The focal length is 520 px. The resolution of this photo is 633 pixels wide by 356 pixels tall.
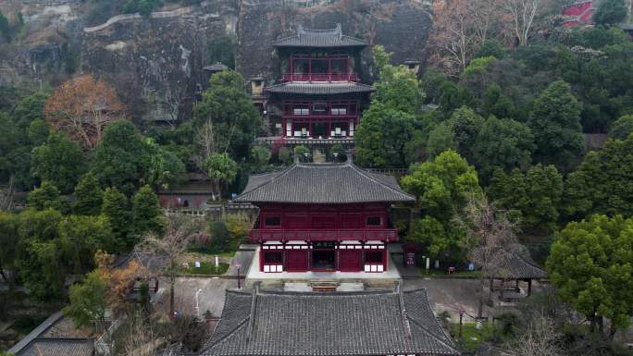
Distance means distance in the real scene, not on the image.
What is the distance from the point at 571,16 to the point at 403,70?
20759mm

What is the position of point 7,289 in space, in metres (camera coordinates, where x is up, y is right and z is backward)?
(-6.59, -18.15, -30.80)

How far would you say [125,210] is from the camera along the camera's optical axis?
3350 centimetres

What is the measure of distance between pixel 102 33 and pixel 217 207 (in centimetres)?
3223

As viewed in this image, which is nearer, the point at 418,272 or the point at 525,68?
the point at 418,272

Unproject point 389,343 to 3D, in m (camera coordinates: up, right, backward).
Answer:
(-6.42, 2.81, -20.28)

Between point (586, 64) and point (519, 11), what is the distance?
15263 mm

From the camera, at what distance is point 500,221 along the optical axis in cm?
2872

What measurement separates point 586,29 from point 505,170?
2123 centimetres

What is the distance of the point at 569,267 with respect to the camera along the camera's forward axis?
2348 cm

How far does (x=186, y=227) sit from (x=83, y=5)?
152 ft

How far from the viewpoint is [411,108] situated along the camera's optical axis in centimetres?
4300

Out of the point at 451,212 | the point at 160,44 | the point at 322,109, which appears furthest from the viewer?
the point at 160,44

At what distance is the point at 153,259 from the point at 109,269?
2.36 m

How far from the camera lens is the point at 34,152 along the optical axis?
38.4 metres

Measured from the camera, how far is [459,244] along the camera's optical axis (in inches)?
1196

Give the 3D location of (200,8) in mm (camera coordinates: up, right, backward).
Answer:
(20061, -13758, -62031)

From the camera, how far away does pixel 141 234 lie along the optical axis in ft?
106

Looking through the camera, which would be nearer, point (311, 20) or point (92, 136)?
point (92, 136)

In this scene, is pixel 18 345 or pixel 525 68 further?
pixel 525 68

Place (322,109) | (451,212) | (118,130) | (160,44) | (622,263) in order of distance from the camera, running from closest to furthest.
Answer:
1. (622,263)
2. (451,212)
3. (118,130)
4. (322,109)
5. (160,44)

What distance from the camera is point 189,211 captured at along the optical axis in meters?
38.3

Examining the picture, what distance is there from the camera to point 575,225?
25.1m
